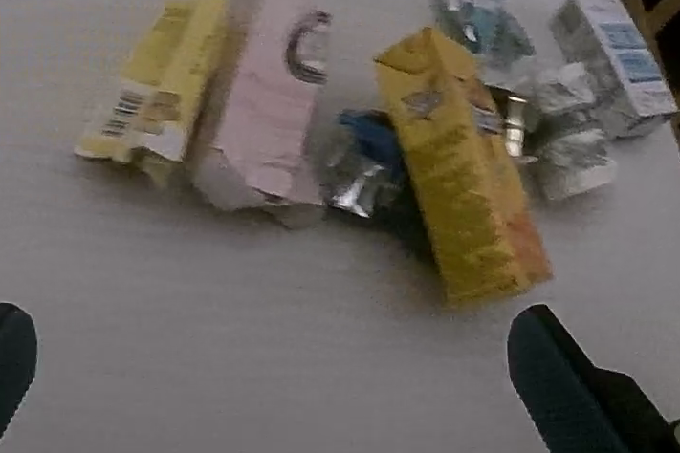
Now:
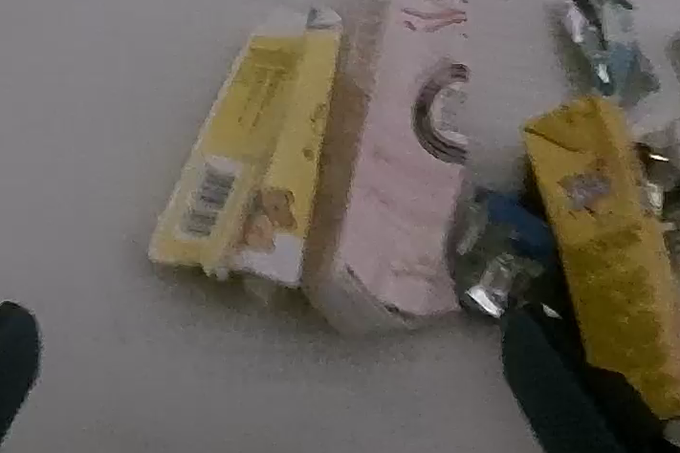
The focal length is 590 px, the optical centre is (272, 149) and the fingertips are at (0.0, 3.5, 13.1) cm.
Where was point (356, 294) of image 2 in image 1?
[227, 175]
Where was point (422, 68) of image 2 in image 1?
[294, 16]
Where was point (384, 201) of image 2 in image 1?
[255, 109]
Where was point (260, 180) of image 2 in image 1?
[158, 88]
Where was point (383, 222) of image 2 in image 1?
[253, 124]
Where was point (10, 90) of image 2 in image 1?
out of view
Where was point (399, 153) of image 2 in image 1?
[269, 76]
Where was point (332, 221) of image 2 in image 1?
[213, 123]
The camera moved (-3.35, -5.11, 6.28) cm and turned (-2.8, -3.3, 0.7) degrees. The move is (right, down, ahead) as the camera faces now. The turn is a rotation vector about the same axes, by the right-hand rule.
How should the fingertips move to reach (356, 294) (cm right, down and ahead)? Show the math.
Match in image 1: (227, 175)
Lens distortion: small
With the camera's turn undone = (227, 175) rotated by (2.8, 3.3, -0.7) degrees = (261, 146)
Parallax in y = 146 - 294 = -148 px
Pixels from centre = 146 - 149 = -3 px
Depth = (focal length * move down - pixels from centre * move ahead) / parallax = (590 * (-5.11) - (-3) * 6.28) / (-148) = (-3014.9 - (-18.84)) / (-148) = -2996.06 / (-148) = 20.2 cm
Right of the camera = (x - centre x) * depth / focal length = (356 - 272) * 20.2 / 590 = 2.9 cm
Down from the camera = (y - centre y) * depth / focal length = (294 - 149) * 20.2 / 590 = 5.0 cm
Offset = (right, down, depth) - fingertips = (2.9, 5.0, 20.2) - (0.0, 3.5, 13.1) = (2.9, 1.5, 7.1) cm
Between the fingers? no
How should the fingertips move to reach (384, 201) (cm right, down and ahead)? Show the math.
Match in image 1: (255, 109)
Lens distortion: small
With the camera's turn undone = (255, 109) rotated by (2.8, 3.3, -0.7) degrees = (288, 80)
Parallax in y = 80 - 201 = -121 px
Pixels from centre = 80 - 149 = -69 px
Depth = (focal length * move down - pixels from centre * move ahead) / parallax = (590 * (-5.11) - (-69) * 6.28) / (-121) = (-3014.9 - (-433.32)) / (-121) = -2581.58 / (-121) = 21.3 cm
Right of the camera = (x - centre x) * depth / focal length = (384 - 272) * 21.3 / 590 = 4.0 cm
Down from the camera = (y - centre y) * depth / focal length = (201 - 149) * 21.3 / 590 = 1.9 cm
Offset = (right, down, depth) - fingertips = (4.0, 1.9, 21.3) - (0.0, 3.5, 13.1) = (4.0, -1.6, 8.2) cm
Between the fingers? no
